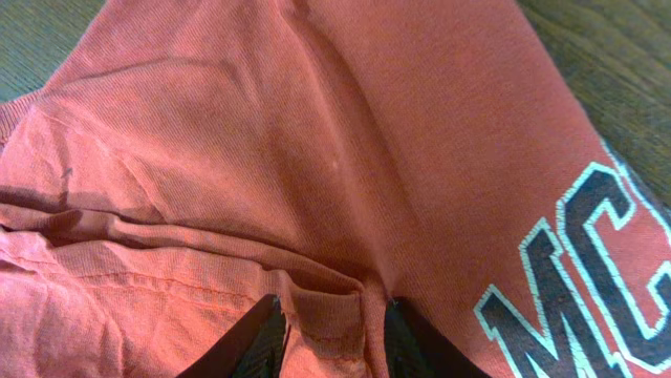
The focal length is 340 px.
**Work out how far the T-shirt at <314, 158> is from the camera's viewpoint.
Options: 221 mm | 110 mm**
110 mm

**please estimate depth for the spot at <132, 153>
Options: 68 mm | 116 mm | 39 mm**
116 mm

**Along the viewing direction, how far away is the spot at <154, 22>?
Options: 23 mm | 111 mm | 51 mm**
111 mm

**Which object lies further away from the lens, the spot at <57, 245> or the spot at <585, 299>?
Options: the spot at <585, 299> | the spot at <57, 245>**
the spot at <57, 245>

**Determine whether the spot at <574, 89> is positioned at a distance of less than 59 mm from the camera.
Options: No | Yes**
No

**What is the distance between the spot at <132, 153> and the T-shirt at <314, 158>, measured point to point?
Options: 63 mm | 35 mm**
63 mm

